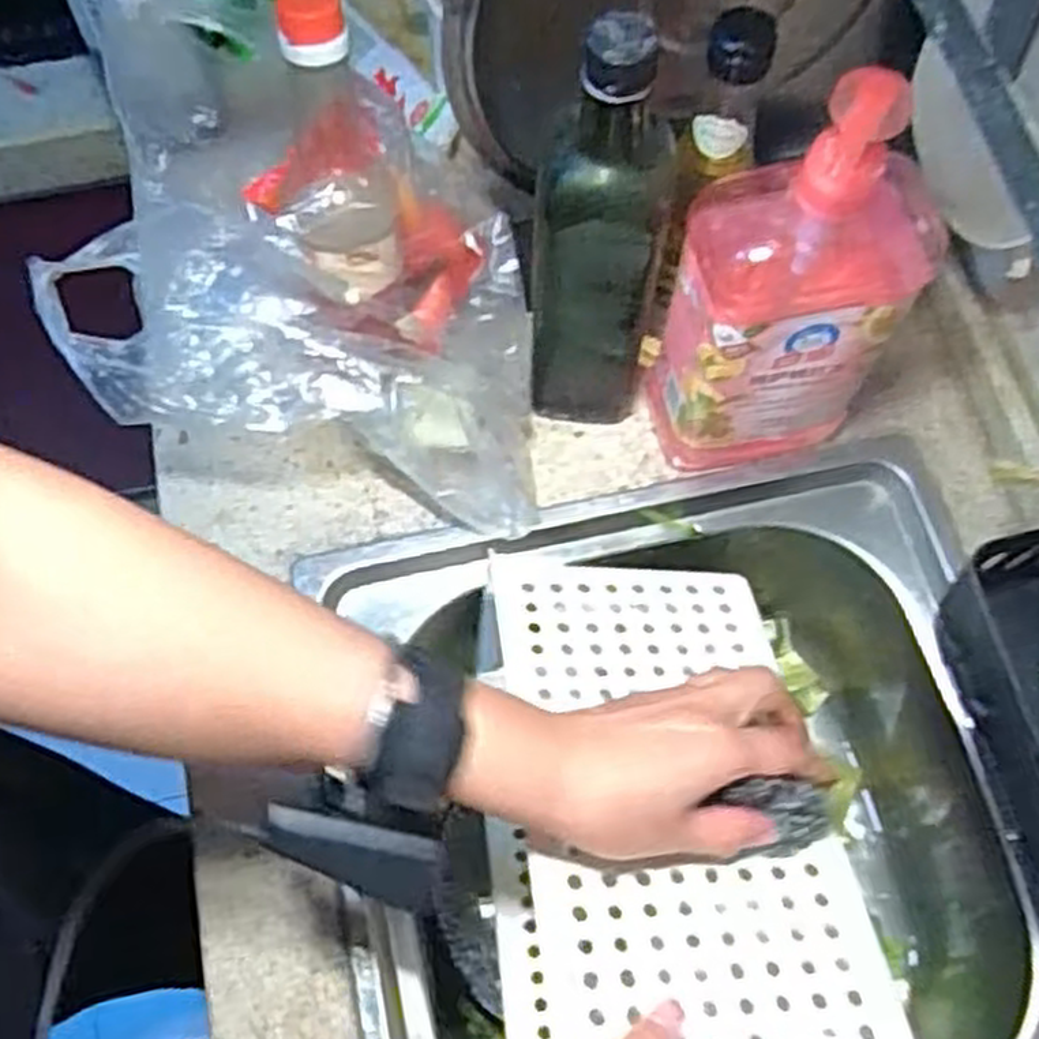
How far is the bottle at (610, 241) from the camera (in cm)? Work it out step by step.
Endpoints: (631, 10), (564, 421)
Real span ~ 22.7 cm
Span in the image = sqrt((631 - 564)**2 + (421 - 10)**2) = 416 px
Focal length ~ 1020 px
Distance = focal length * real span / span in the image = 1020 * 22.7 / 416 = 55.7 cm
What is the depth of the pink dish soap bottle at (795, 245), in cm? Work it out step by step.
Endpoints: (908, 82), (670, 464)
Real span ~ 24.4 cm
Span in the image = sqrt((908 - 670)**2 + (464 - 82)**2) = 450 px
Distance = focal length * real span / span in the image = 1020 * 24.4 / 450 = 55.3 cm
